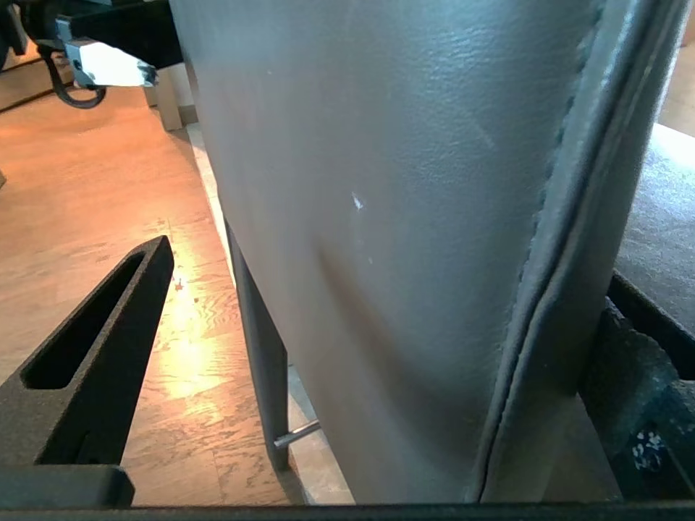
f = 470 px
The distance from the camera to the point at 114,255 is 120.0 cm.
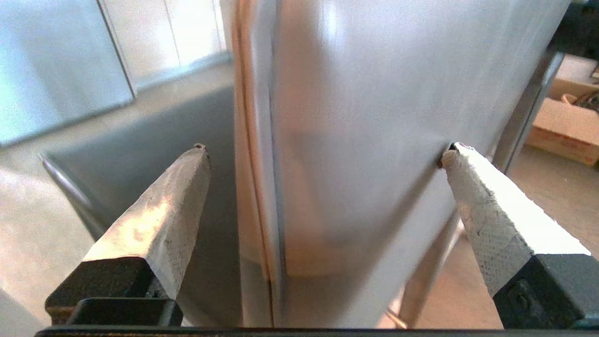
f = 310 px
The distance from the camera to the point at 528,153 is 142.3 cm.
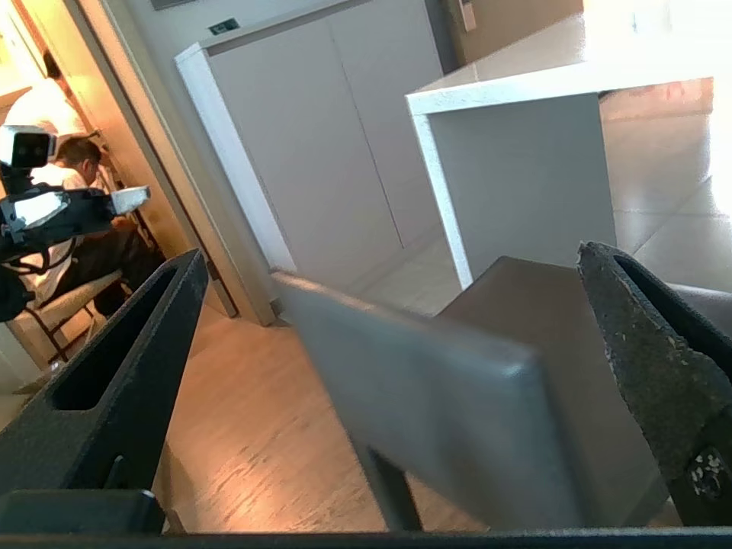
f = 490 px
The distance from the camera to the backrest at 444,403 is 37.5 cm.
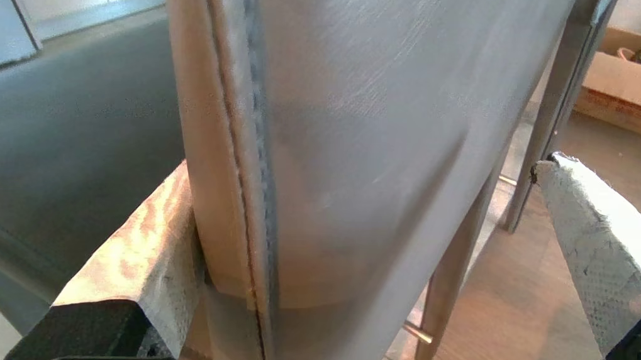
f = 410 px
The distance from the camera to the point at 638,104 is 122.3 cm.
